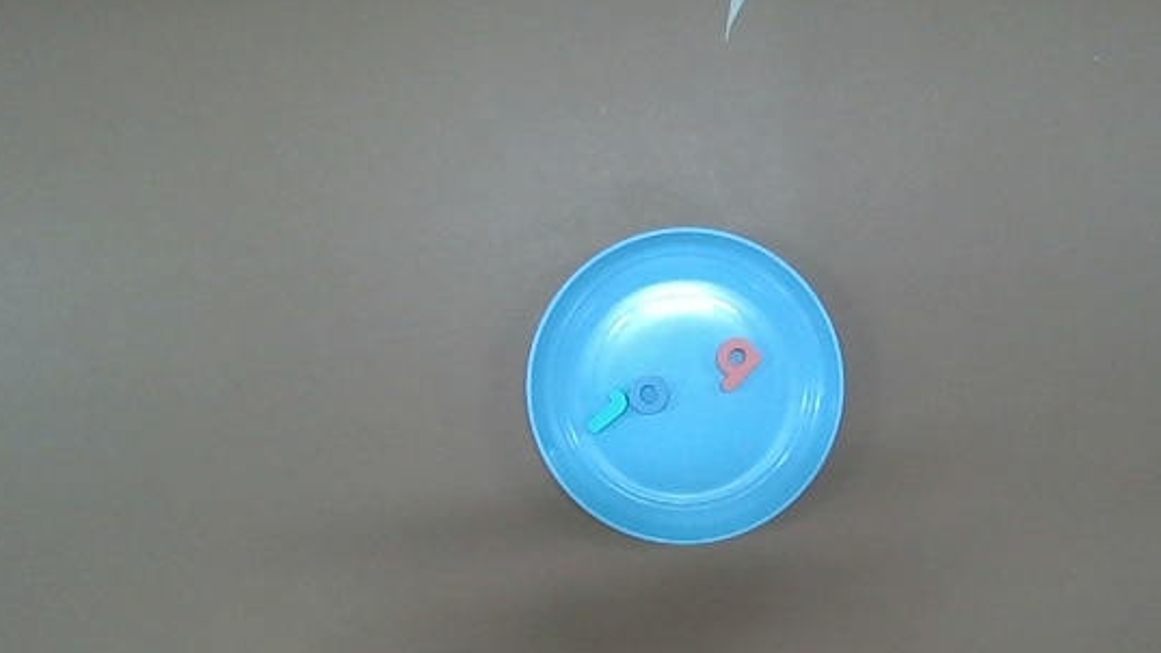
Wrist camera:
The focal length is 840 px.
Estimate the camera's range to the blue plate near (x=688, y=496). 544 millimeters
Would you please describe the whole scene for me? A round blue dish rests on a plain brownish surface, seen from above. Inside it are three small flat pieces shaped like letters or numbers, and light reflects off the dish. A small pale sliver of something shows at the top edge of the photo.
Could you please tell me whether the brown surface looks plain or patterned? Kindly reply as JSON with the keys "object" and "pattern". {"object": "brown surface", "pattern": "plain"}
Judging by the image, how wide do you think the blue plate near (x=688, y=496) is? 199 millimeters
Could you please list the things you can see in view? Round dish, three small character-shaped pieces, brown surface, pale sliver
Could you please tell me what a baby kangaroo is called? A joey
